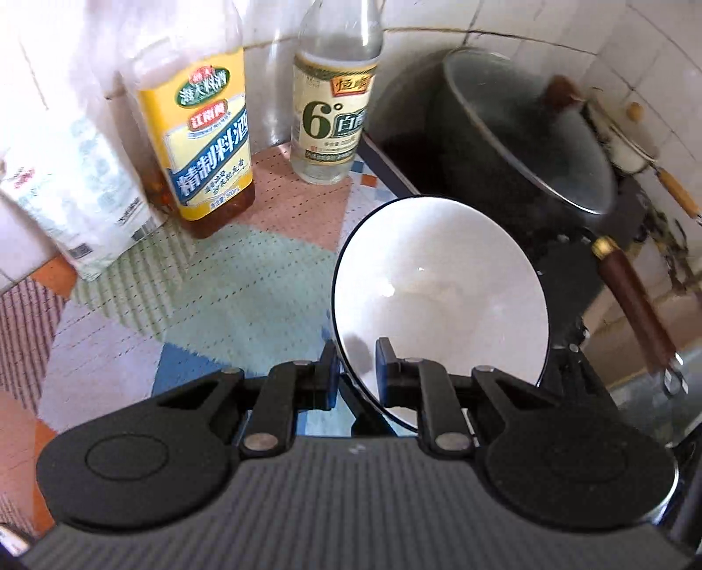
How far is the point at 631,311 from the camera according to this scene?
7.84 inches

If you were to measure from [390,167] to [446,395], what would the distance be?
0.310 metres

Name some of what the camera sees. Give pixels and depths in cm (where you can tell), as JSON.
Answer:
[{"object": "black lidded pot", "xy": [527, 145], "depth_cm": 25.5}, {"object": "clear vinegar bottle", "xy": [334, 114]}, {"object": "white bowl", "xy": [439, 290], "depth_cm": 18.3}, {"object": "white bag", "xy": [84, 197], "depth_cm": 17.6}, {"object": "yellow-labelled cooking wine bottle", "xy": [202, 145], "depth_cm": 19.2}]

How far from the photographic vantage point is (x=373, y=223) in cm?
15.7

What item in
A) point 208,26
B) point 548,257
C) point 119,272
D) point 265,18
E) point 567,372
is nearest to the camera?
point 208,26

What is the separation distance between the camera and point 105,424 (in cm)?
5.4

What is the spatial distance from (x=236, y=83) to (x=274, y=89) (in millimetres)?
106

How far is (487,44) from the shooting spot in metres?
0.352

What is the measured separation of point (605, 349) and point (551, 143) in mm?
951

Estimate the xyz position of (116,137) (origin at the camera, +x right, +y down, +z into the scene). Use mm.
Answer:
(-183, -102, 186)

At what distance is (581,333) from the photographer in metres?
0.366

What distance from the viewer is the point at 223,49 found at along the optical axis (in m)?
0.149

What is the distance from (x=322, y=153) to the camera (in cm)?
27.8

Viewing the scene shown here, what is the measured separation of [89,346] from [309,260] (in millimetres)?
219

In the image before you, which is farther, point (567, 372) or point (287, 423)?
point (567, 372)

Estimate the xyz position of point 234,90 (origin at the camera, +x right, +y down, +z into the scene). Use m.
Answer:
(-0.078, -0.117, 0.179)

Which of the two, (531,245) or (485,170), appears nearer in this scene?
(485,170)

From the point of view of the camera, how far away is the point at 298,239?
0.291m
